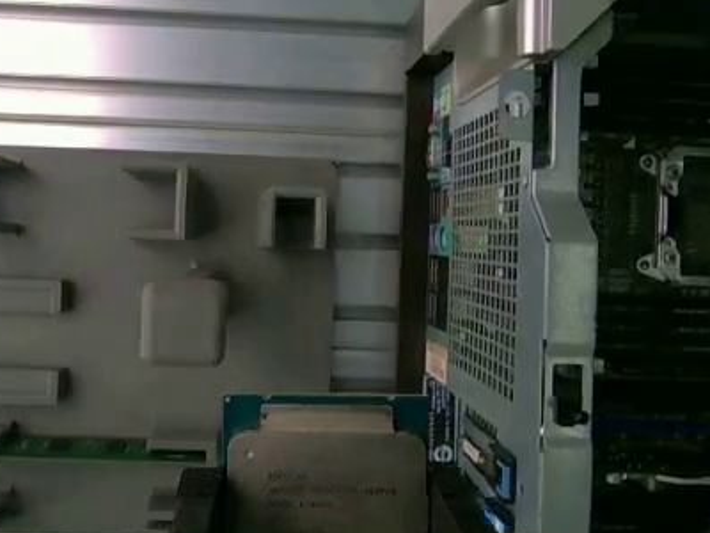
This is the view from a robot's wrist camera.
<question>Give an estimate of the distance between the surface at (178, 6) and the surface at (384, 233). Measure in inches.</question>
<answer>about 6.7 inches</answer>
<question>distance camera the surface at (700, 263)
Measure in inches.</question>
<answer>about 15.8 inches</answer>
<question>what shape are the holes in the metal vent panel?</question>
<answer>They're small squares arranged in a grid.</answer>
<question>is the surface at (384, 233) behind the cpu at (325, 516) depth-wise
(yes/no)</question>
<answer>yes</answer>
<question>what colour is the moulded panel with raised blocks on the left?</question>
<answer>It's grey.</answer>
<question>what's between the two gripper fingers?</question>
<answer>a CPU</answer>
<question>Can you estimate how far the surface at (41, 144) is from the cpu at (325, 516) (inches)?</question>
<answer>about 11.6 inches</answer>
